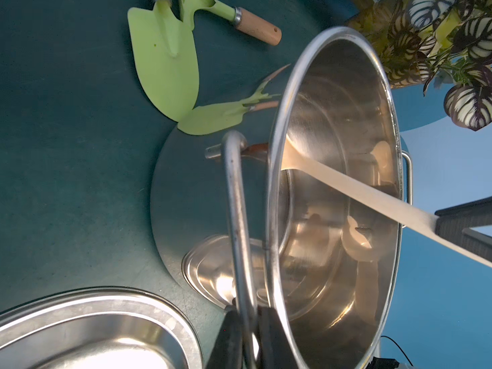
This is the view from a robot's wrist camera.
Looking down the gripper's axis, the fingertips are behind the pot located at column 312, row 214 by 19.5 centimetres.
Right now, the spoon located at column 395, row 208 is 15.1 centimetres from the gripper tips.
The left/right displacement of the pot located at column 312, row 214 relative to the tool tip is 8.1 centimetres right.
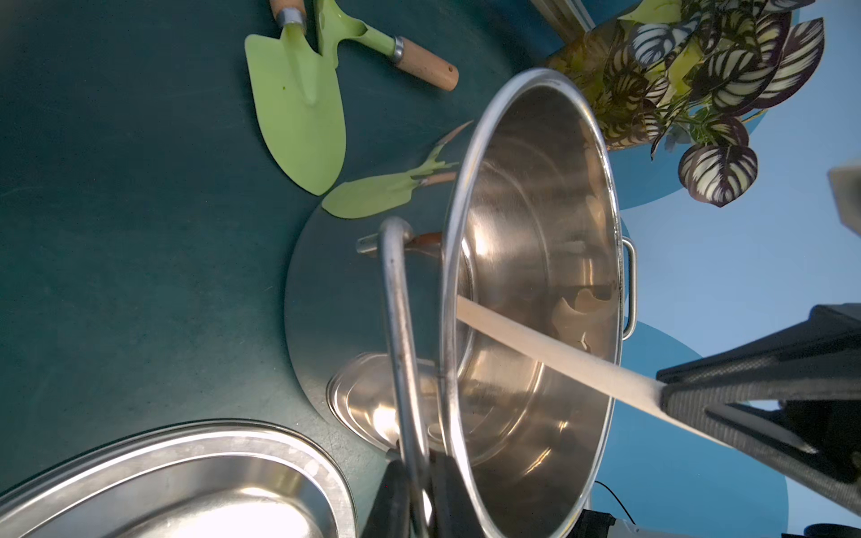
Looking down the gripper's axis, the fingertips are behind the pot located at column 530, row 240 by 21.8 centimetres.
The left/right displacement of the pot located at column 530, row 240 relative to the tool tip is 10.3 centimetres right.
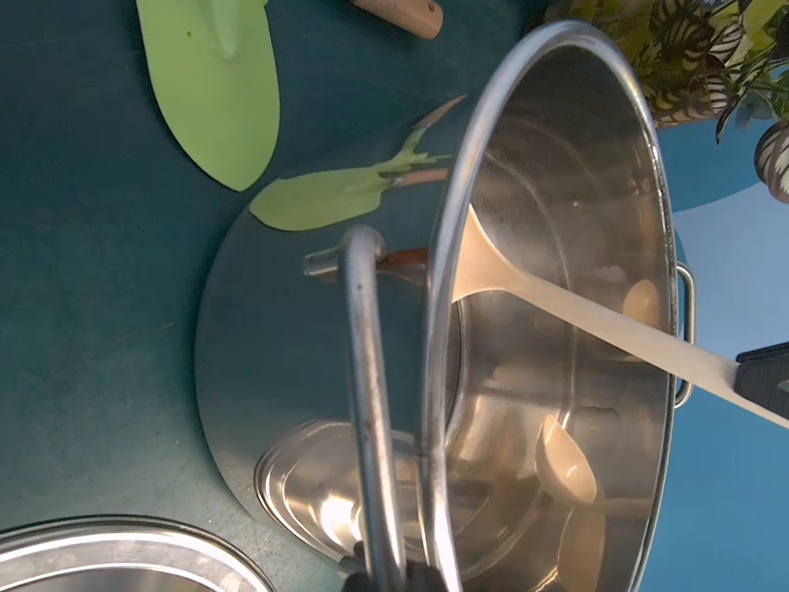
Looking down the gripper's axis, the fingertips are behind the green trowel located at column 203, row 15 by 19.4 centimetres.
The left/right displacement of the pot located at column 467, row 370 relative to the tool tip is 5.2 centimetres right.
